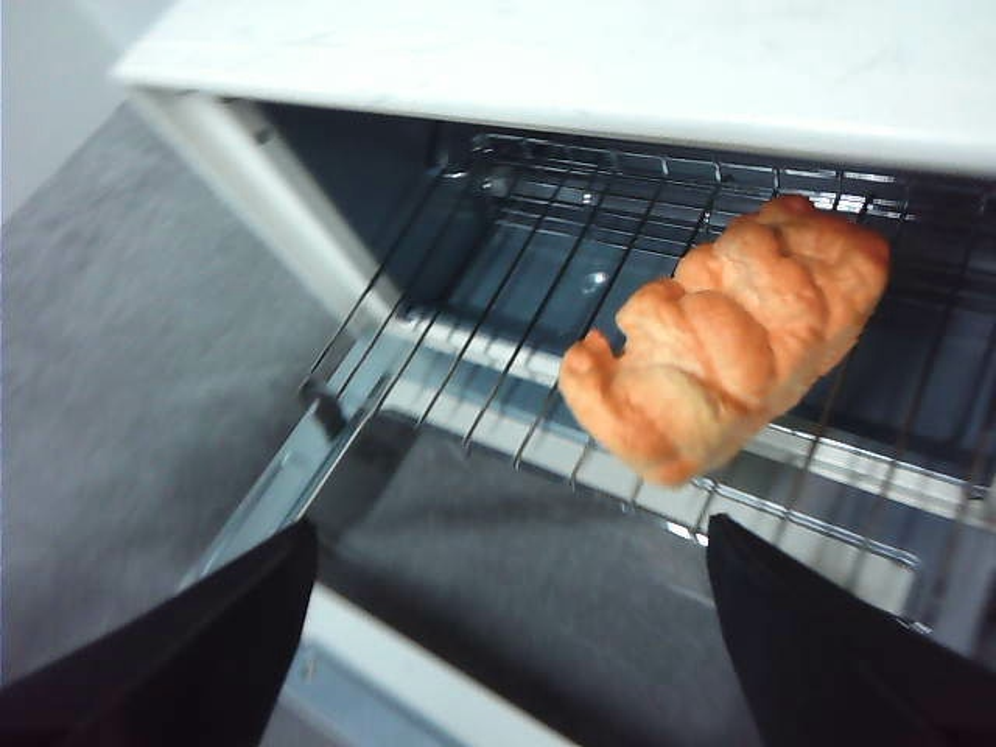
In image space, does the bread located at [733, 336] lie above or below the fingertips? In the picture, the bread located at [733, 336] is above the fingertips.
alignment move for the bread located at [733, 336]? It needs 6.1 centimeters right and 1.0 centimeters up.
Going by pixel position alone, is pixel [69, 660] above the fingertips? No.
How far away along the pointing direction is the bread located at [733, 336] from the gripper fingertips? 8.2 centimeters more.
